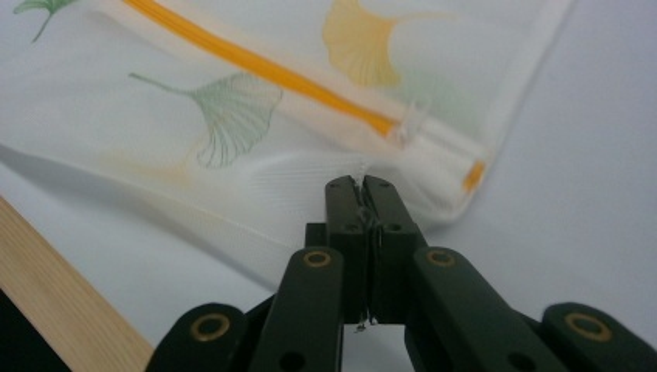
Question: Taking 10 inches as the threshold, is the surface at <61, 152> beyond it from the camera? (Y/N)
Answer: N

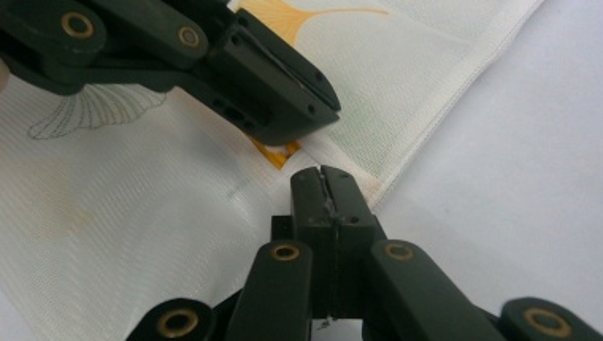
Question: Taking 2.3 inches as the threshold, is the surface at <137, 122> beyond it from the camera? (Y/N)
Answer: Y

